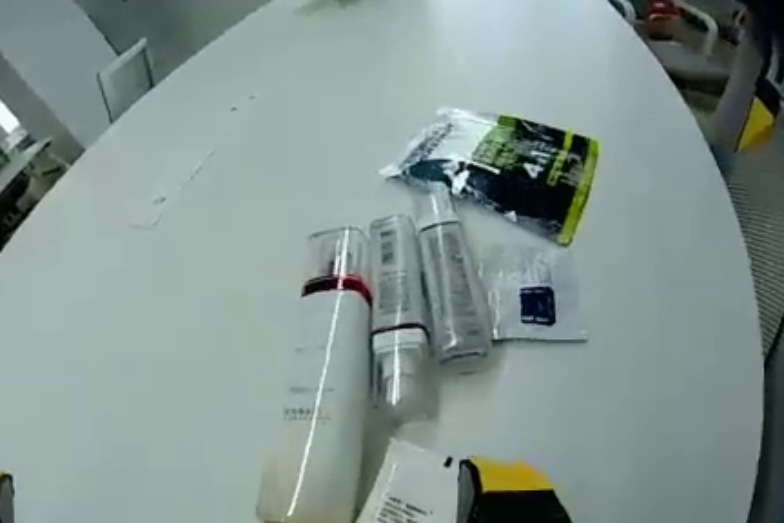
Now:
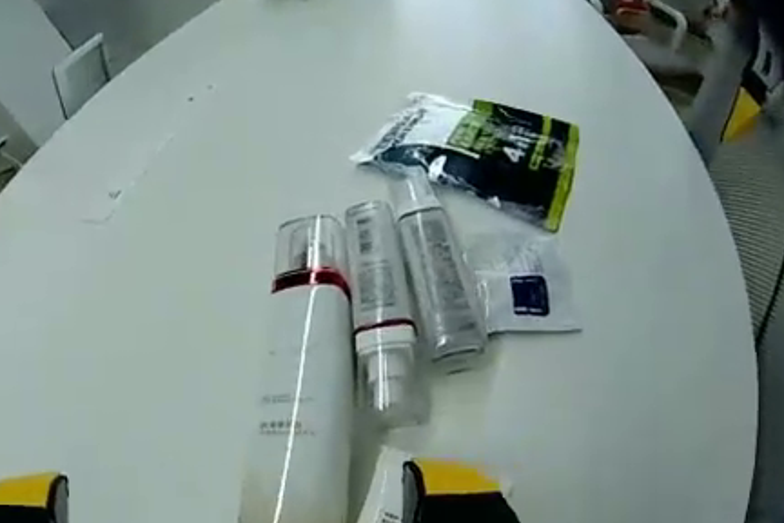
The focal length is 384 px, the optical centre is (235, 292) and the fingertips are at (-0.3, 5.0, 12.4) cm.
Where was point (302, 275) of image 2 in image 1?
[329, 281]
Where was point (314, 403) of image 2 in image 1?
[334, 395]
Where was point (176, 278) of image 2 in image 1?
[216, 281]
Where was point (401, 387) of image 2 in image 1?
[412, 385]
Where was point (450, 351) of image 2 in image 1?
[457, 353]
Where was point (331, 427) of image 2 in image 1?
[348, 418]
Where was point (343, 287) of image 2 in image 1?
[365, 294]
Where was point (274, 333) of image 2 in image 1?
[302, 332]
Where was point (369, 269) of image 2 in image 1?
[389, 278]
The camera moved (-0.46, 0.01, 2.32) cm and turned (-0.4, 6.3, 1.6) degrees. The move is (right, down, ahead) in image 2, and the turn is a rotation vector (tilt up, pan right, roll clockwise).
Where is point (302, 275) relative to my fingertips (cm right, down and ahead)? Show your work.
Match in image 1: (329, 281)
Lens distortion: too large to triangulate
Depth: about 18.4 cm
Right of the camera = (x - centre x) * depth / focal length = (302 - 235) * 18.4 / 384 = 3.2 cm
Down from the camera = (y - centre y) * depth / focal length = (275 - 292) * 18.4 / 384 = -0.8 cm
Offset = (right, down, depth) - fingertips = (3.2, -0.8, 18.4) - (-0.3, 5.0, 12.4) = (3.5, -5.8, 6.0) cm
Is that point where the fingertips would close? no
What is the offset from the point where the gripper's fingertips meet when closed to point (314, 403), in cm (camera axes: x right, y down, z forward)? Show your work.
Match in image 1: (334, 395)
Lens distortion: small
Without the rotation = (334, 395) rotated by (0.4, -6.3, -1.6) degrees = (293, 388)
Shift in x = 293 - 314 = -21 px
Pixels from centre = 293 - 235 = 58 px
Depth = (focal length * move right - pixels from centre * move ahead) / shift = (384 * (-0.46) - 58 * 2.32) / (-21) = (-176.64 - 134.56) / (-21) = -311.2 / (-21) = 14.8 cm
Right of the camera: about 3.2 cm
Down from the camera: about 4.5 cm
Offset = (right, down, depth) - fingertips = (3.2, 4.5, 14.8) - (-0.3, 5.0, 12.4) = (3.5, -0.5, 2.4) cm
Is that point where the fingertips would close? no
